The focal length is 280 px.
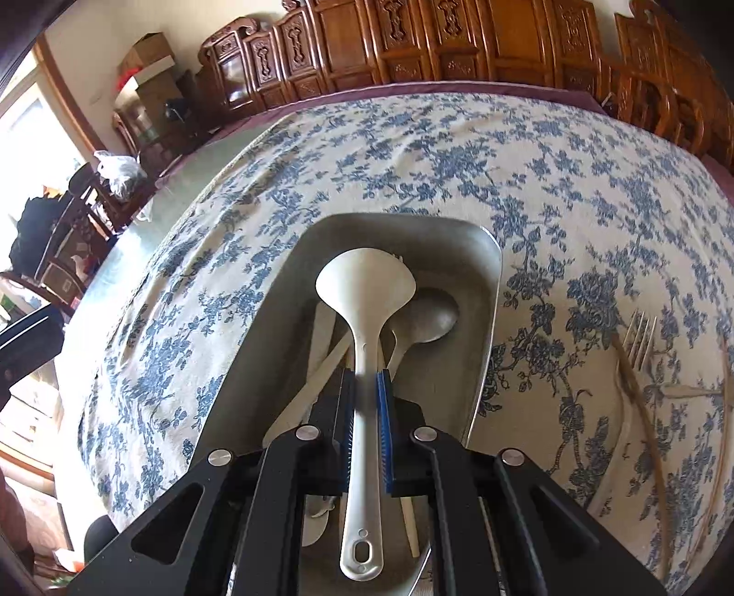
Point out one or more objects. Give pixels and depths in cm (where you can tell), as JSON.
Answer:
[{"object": "metal tray", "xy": [486, 321], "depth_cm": 16.8}, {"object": "metal spoon", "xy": [429, 317], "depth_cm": 17.9}, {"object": "white ladle", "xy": [366, 294], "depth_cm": 14.1}, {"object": "fork", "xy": [641, 337]}]

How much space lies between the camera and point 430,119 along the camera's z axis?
1.148ft

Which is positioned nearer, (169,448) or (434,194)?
(169,448)

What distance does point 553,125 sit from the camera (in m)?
0.28

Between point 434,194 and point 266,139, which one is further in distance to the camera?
point 266,139

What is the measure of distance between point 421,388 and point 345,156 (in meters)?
0.31

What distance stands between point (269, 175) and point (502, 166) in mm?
309

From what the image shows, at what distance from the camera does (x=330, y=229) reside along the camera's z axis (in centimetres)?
18.3

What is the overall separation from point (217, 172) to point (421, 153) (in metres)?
0.42

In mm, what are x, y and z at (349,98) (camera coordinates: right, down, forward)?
(-59, -805, 858)

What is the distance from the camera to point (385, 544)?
0.380 feet

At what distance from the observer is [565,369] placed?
5.45 inches

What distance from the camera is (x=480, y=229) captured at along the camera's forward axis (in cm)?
14.0

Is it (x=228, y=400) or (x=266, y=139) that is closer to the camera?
(x=228, y=400)

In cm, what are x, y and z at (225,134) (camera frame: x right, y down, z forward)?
(-72.4, -90.9, 113.1)

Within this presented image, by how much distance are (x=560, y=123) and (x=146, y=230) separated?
0.80 m

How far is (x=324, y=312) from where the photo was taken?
7.58 inches

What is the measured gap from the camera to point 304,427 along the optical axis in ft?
0.27
